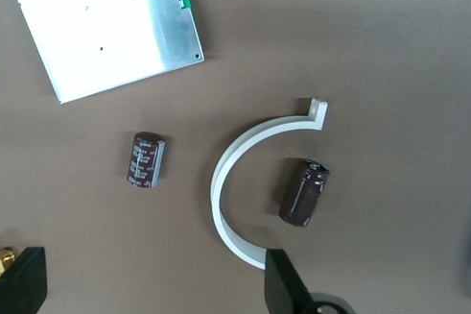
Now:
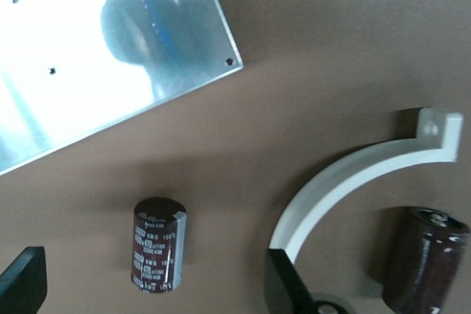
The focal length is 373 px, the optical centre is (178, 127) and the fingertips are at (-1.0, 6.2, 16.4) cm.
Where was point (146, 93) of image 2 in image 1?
[150, 68]
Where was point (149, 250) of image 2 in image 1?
[140, 159]
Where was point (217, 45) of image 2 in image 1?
[192, 46]
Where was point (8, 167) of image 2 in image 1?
[68, 99]
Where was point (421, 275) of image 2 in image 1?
[298, 197]
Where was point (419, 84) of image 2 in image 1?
[311, 83]
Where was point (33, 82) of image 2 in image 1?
[89, 53]
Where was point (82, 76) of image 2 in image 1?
[117, 54]
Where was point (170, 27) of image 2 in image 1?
[167, 33]
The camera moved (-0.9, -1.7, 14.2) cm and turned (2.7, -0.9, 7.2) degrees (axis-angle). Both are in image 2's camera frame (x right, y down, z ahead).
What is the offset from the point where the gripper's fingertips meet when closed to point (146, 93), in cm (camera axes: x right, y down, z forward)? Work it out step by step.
Match in image 1: (150, 68)
Lens distortion: small
Corrected for the turn = (150, 68) rotated by (-2.7, 0.9, -7.2) degrees = (150, 89)
Shift in x = 150 − 146 = 4 px, too small to triangulate
Estimated depth ≈ 16.8 cm
Right of the camera = (x − centre x) × depth / focal length = (146 − 178) × 16.8 / 373 = -1.4 cm
Down from the camera = (y − centre y) × depth / focal length = (93 − 127) × 16.8 / 373 = -1.5 cm
From the fingertips = (right, down, depth) − fingertips = (-1.4, -1.5, 16.8) − (-1.0, 6.2, 16.4) = (-0.4, -7.7, 0.4) cm
If I closed now, would that point be between the fingertips? no
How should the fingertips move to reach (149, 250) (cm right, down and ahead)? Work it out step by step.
Match in image 1: (140, 159)
Lens distortion: small
Corrected for the turn = (140, 159) rotated by (-2.7, 0.9, -7.2) degrees = (151, 181)
Shift in y = 181 − 250 = -69 px
Pixels from centre = 181 − 127 = 54 px
Depth = (focal length × move down − pixels from centre × move ahead) / shift = (373 × (-1.7) − 54 × 14.2) / (-69) = (-634.1 − 766.8) / (-69) = -1400.9 / (-69) = 20.3 cm
Right of the camera = (x − centre x) × depth / focal length = (149 − 178) × 20.3 / 373 = -1.6 cm
Down from the camera = (y − centre y) × depth / focal length = (250 − 127) × 20.3 / 373 = 6.7 cm
From the fingertips = (right, down, depth) − fingertips = (-1.6, 6.7, 20.3) − (-1.0, 6.2, 16.4) = (-0.6, 0.5, 3.9) cm
If I closed now, would that point be between the fingertips? no
